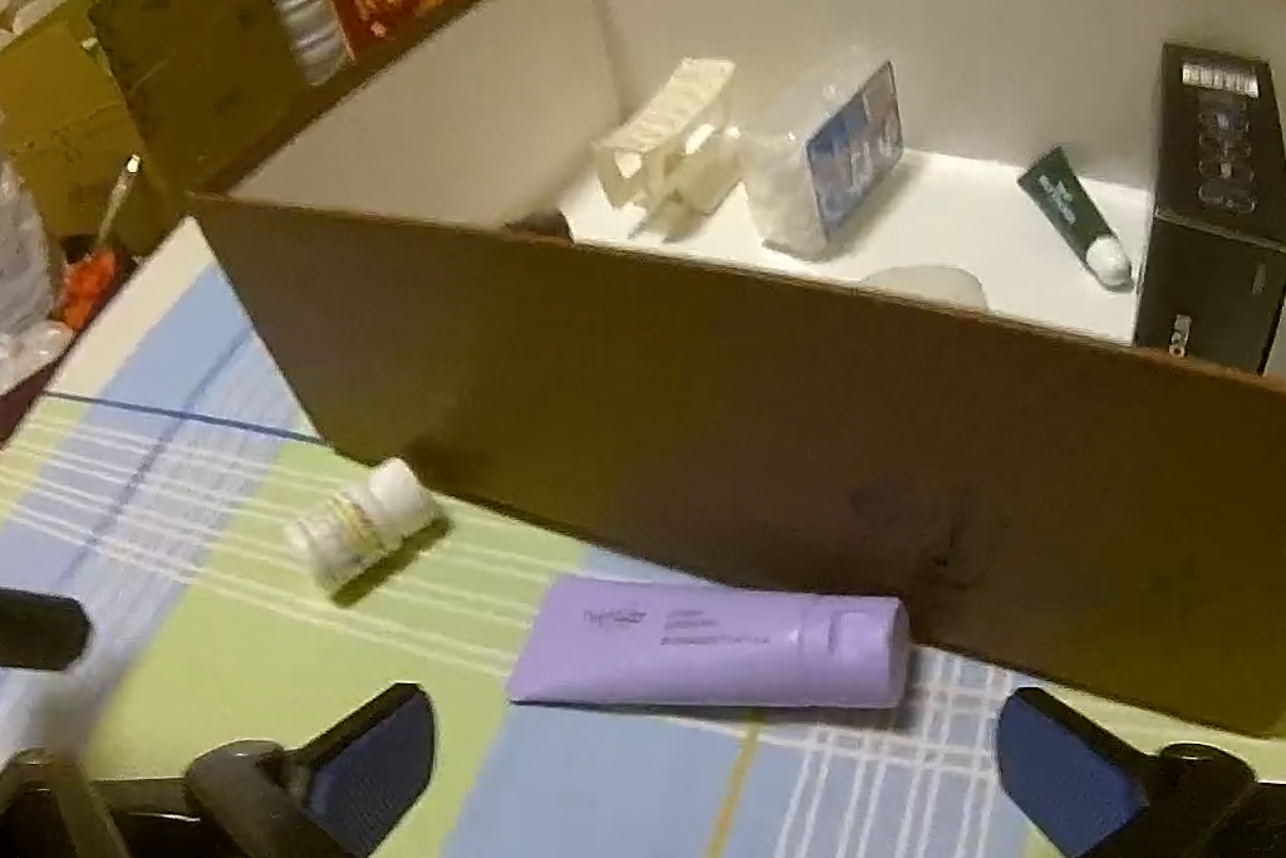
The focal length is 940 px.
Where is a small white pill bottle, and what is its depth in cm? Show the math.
Position in the image: (361, 530)
Edges: (342, 490), (392, 561)
Size in the image = sqrt((392 - 342)^2 + (561 - 490)^2) = 87 px
True size ≈ 2.9 cm
Depth = focal length * true size / size in the image = 940 * 2.9 / 87 = 31.3 cm
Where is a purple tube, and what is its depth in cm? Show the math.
Position in the image: (710, 643)
Edges: (706, 710), (714, 585)
Size in the image = sqrt((714 - 706)^2 + (710 - 585)^2) = 125 px
True size ≈ 3.4 cm
Depth = focal length * true size / size in the image = 940 * 3.4 / 125 = 25.6 cm
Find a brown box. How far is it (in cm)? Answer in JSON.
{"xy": [844, 471], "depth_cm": 21.0}
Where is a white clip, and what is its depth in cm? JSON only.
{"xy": [666, 151], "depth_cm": 36.9}
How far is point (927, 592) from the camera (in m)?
0.232
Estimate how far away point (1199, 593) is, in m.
0.185
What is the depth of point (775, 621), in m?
0.239
